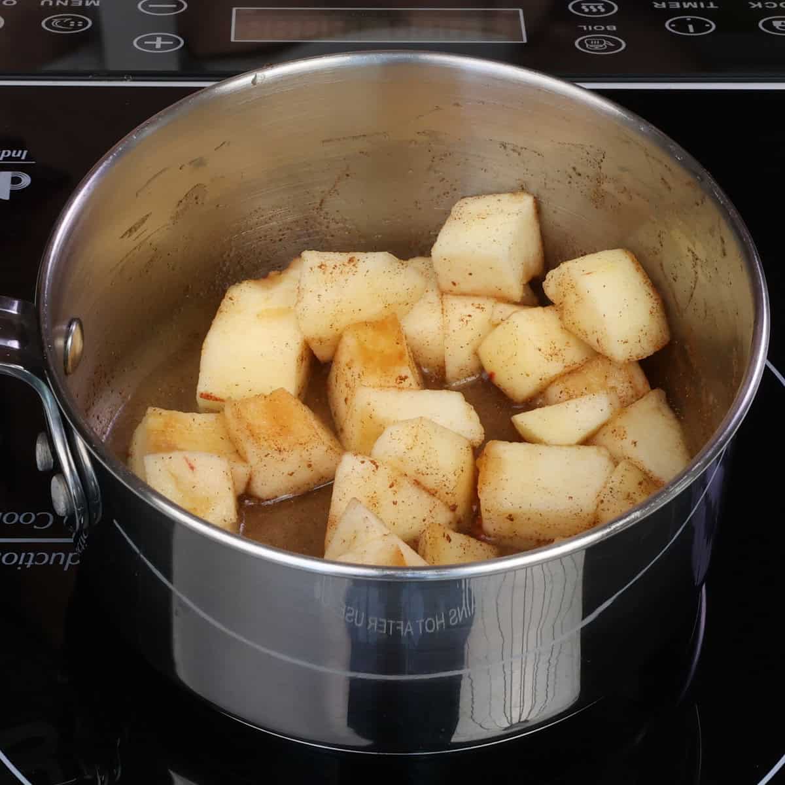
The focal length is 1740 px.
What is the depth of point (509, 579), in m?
0.35
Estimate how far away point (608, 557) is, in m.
0.36
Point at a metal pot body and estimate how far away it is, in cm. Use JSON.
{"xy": [407, 630], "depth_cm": 35.3}
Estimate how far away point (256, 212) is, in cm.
49.9
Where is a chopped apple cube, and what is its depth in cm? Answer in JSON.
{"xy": [540, 490], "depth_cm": 42.9}
